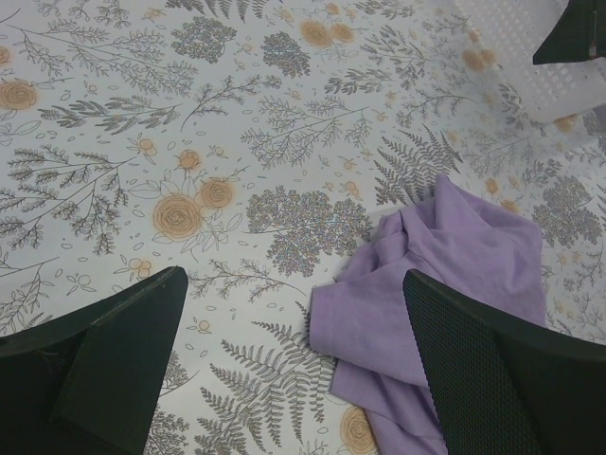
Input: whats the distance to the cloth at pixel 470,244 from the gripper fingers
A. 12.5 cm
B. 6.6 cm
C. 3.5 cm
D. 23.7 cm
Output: D
